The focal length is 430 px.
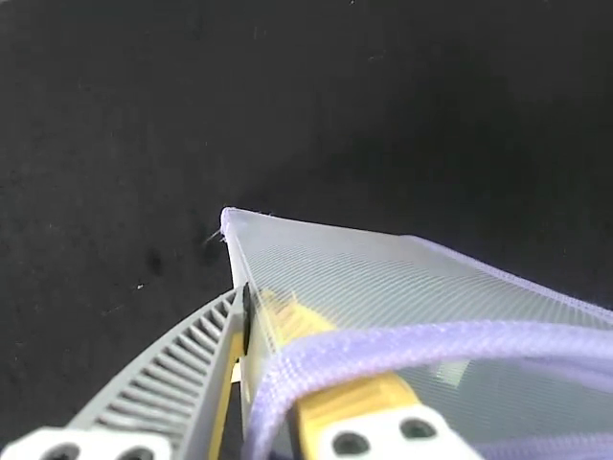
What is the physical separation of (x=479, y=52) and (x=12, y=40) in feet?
1.118

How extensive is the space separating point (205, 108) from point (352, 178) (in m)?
0.117

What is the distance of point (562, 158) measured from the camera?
11.74 inches

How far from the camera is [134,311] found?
0.987 feet

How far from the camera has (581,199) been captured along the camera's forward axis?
29.5 cm

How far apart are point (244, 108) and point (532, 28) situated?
8.39 inches

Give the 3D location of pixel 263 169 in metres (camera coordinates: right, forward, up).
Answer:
(-0.030, 0.305, 0.044)

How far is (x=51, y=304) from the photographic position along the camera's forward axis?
0.303 m

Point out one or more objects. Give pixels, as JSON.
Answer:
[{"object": "pouch", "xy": [383, 278]}]

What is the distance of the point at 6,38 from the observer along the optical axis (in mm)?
319

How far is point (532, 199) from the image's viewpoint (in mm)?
296

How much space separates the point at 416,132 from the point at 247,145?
0.119 metres

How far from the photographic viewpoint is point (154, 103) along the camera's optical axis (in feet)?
1.025

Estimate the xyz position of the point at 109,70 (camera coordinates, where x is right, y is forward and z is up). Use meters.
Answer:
(-0.142, 0.315, 0.116)

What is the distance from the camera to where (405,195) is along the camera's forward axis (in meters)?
0.300
